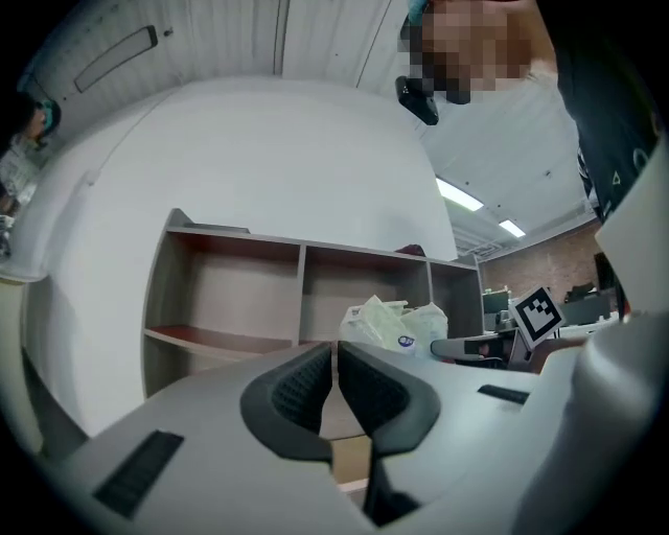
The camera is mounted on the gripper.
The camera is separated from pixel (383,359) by 78 mm.
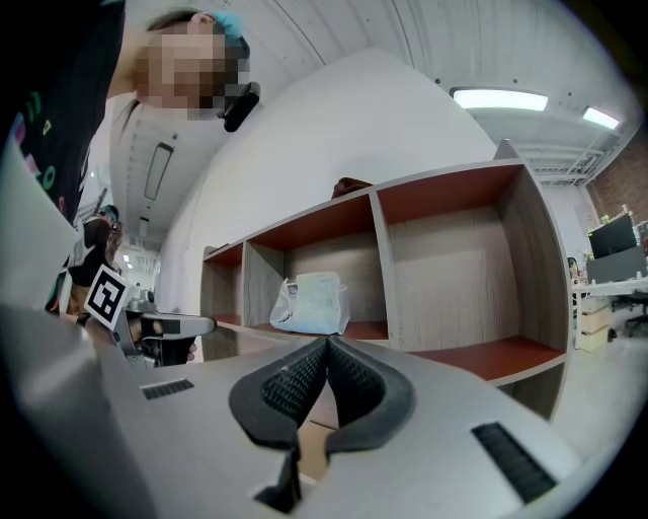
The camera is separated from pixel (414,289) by 280 mm.
